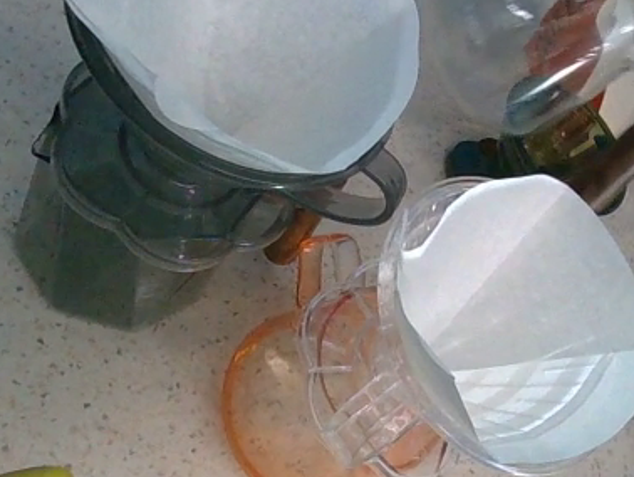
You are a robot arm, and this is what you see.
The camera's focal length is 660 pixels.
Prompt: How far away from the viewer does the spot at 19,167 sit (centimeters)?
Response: 33.8

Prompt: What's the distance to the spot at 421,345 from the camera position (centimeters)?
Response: 17.5

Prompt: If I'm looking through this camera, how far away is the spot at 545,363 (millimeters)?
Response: 225

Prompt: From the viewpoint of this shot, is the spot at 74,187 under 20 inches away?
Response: yes

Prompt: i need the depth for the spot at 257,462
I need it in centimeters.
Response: 32.4

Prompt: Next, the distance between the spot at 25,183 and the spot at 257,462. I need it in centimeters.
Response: 17.7

